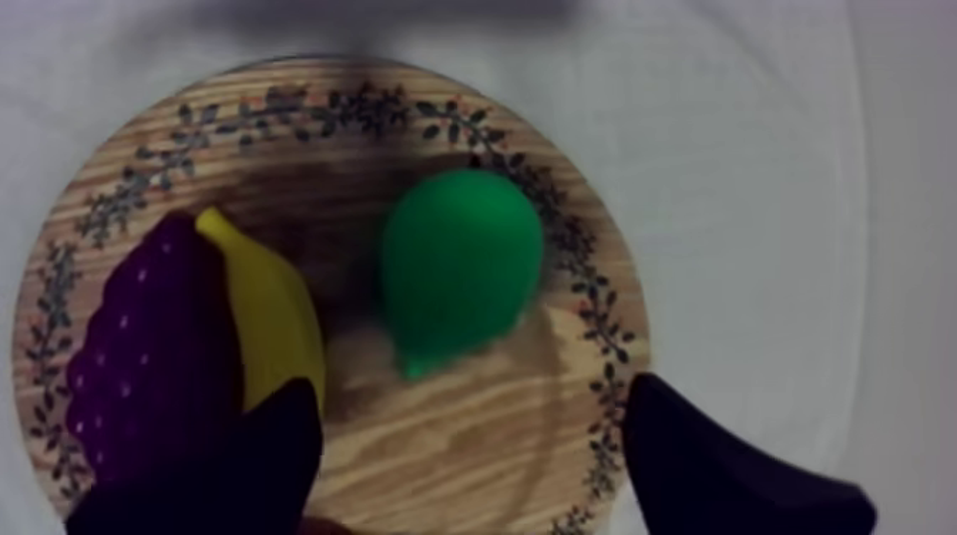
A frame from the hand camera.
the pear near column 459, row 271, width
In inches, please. It measures about 2.3 inches.
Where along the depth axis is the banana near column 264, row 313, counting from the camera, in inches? 7.5 inches.
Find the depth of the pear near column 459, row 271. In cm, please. Roughly 17.9 centimeters from the viewpoint.
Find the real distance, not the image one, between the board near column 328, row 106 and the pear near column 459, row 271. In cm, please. Somewhere around 8.6 centimeters.
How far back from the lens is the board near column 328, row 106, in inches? Around 7.9 inches.
